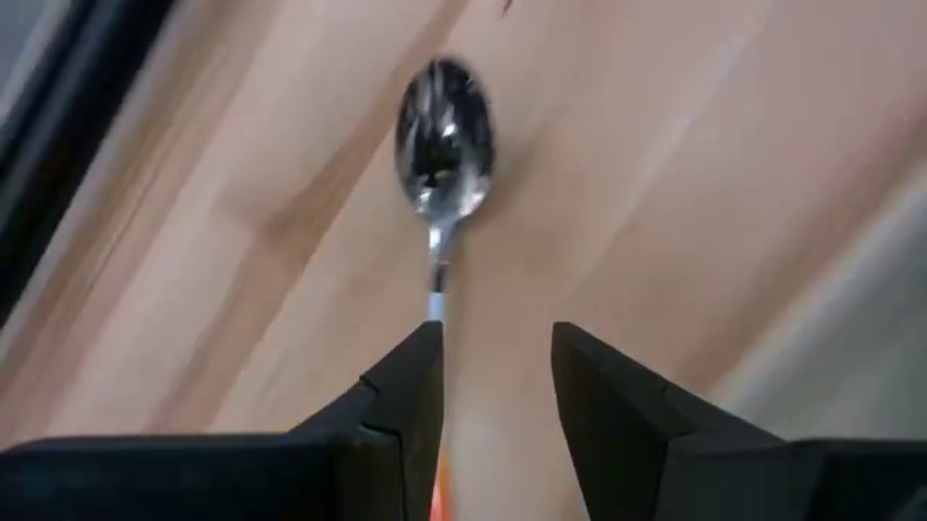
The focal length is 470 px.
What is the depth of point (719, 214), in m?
0.164
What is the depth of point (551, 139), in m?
0.169
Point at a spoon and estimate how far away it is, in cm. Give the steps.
Position in the image: (445, 138)
Edge pixels: (444, 57), (444, 264)
Size in the image = 264 − 57 = 207 px
Real size ≈ 7.1 cm
Distance = focal length × real size / size in the image = 470 × 7.1 / 207 = 16.1 cm
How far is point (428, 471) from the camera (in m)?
0.083
